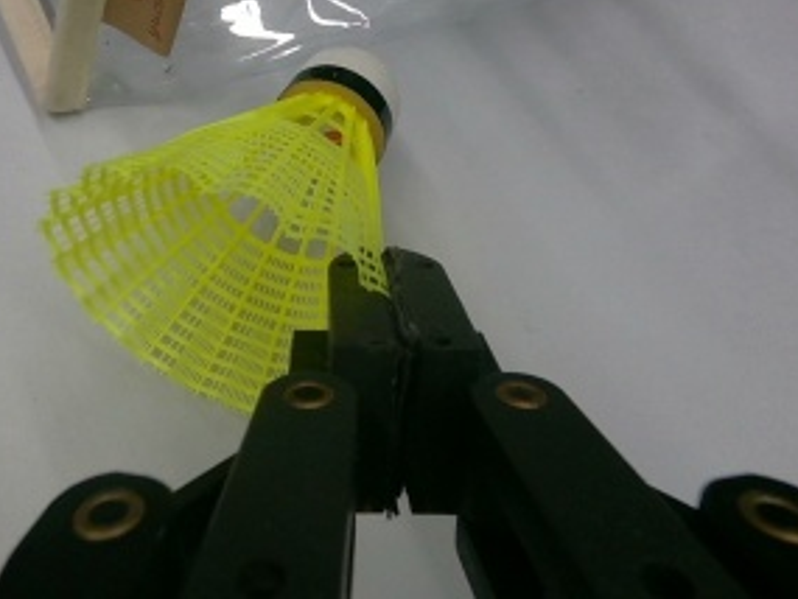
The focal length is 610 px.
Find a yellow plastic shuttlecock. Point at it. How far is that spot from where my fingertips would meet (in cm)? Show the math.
Where the fingertips would meet: pixel (377, 308), depth ≈ 11.2 cm
Yellow plastic shuttlecock: pixel (200, 228), depth ≈ 10.3 cm
Ahead = object depth − fingertip depth = 10.3 − 11.2 = -0.9 cm
Right of the fingertips ≈ -3.1 cm
Down from the fingertips ≈ -1.4 cm
Distance = √(ahead² + right² + down²) = √((-0.9)² + (-3.1)² + (-1.4)²) = 3.5 cm
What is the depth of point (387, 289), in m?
0.093
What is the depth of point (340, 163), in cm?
9.8
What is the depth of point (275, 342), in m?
0.104
